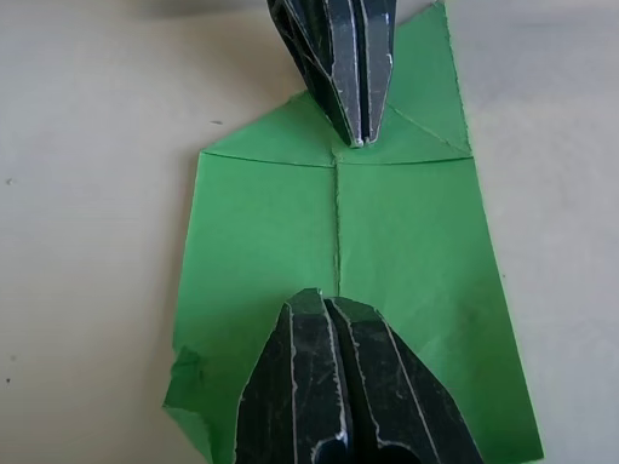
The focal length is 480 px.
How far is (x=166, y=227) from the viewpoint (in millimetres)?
113

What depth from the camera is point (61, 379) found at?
94 millimetres

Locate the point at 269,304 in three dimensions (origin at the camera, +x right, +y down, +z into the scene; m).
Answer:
(-0.009, 0.016, 0.103)

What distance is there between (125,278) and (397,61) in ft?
0.31

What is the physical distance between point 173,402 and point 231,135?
0.226ft

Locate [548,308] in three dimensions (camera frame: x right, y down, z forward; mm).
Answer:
(52, 17, 105)

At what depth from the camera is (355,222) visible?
0.11 meters

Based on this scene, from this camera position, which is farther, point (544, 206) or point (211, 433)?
point (544, 206)

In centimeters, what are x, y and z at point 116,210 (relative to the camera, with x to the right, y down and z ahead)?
(-4.7, -0.5, 11.4)

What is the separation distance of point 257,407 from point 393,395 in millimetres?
18

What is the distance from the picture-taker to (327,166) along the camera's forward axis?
123 millimetres

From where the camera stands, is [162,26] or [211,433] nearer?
[211,433]

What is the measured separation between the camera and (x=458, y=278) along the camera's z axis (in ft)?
0.35

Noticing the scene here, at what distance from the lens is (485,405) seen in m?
0.09

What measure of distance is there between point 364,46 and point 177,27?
6.2 cm

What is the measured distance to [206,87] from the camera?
0.13 m

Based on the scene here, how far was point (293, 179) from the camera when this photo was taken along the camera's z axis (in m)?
0.12

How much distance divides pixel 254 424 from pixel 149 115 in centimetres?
9.4

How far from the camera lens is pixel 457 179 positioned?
121 mm

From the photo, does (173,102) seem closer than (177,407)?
No

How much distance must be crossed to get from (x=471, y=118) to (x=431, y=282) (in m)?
0.05
